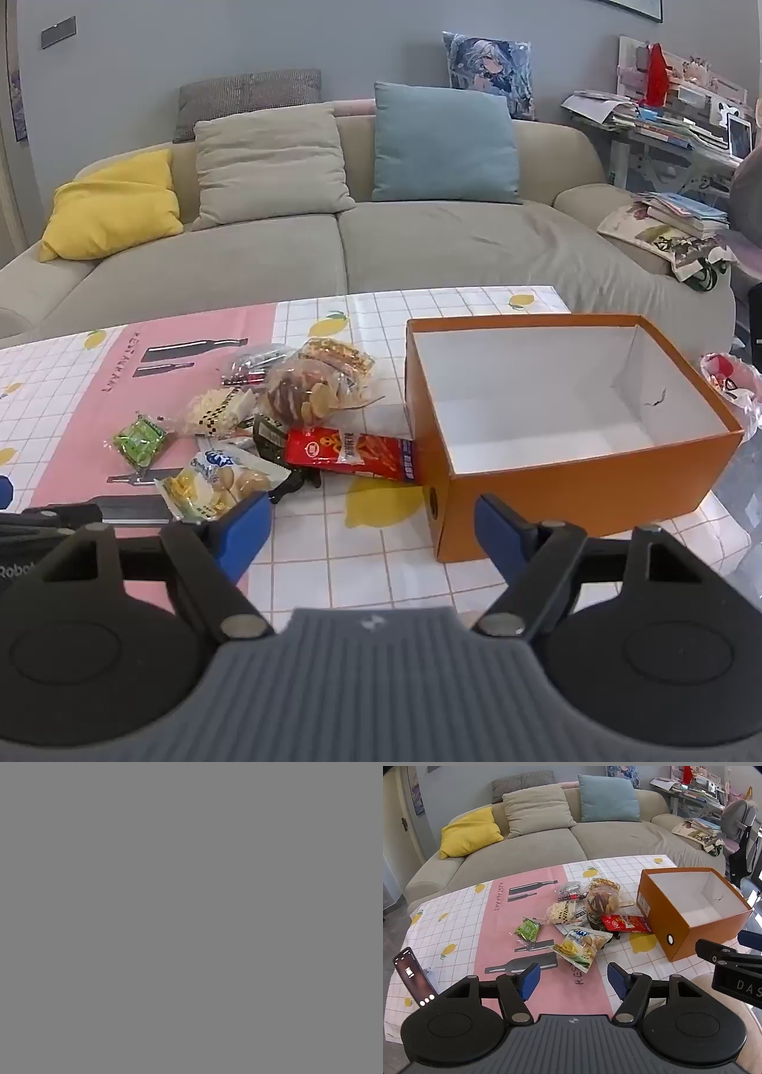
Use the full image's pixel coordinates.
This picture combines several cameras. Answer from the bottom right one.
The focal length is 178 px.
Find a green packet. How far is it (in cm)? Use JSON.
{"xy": [528, 929], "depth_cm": 42.1}
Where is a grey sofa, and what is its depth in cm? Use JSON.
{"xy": [530, 856], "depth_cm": 75.9}
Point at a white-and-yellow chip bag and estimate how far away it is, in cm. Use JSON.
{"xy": [582, 946], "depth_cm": 35.2}
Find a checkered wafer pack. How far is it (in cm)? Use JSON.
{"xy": [562, 913], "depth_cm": 43.8}
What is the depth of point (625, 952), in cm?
38.6
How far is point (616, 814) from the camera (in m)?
1.06
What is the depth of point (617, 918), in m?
0.42
